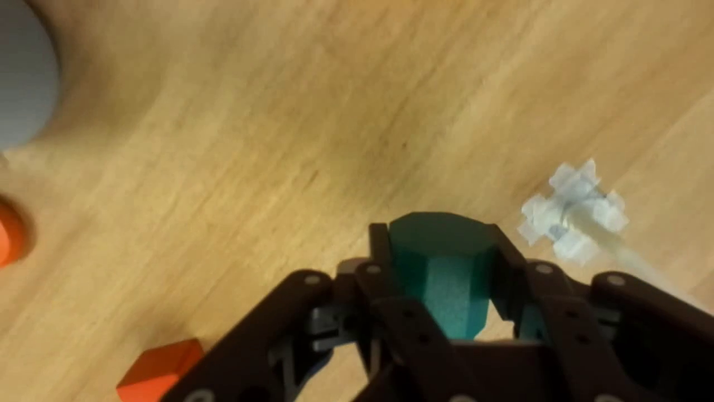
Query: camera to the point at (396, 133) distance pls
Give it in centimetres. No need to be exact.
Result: 19
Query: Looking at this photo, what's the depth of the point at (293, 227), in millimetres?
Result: 206
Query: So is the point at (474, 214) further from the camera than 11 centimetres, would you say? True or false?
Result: true
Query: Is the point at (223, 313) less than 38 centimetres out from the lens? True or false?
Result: true
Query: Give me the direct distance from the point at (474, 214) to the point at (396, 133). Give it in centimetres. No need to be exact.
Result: 6
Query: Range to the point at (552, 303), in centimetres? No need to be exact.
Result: 10
